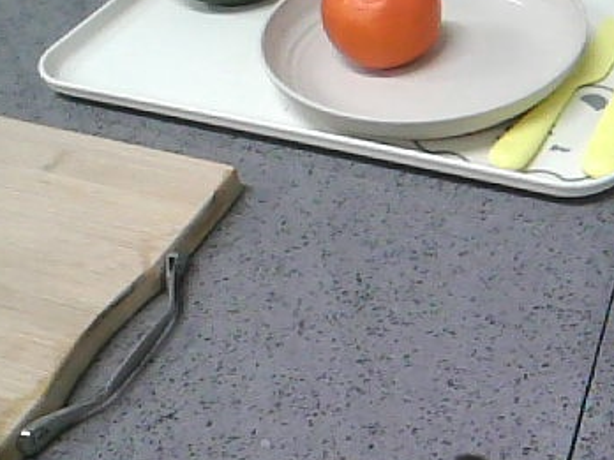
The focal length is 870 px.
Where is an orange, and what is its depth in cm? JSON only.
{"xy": [381, 9], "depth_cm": 50.0}
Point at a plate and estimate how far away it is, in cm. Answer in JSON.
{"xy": [516, 27], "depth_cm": 57.2}
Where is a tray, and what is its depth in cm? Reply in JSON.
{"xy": [157, 53], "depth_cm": 57.0}
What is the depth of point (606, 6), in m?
0.58
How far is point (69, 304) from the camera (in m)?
0.40
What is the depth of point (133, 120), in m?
0.53
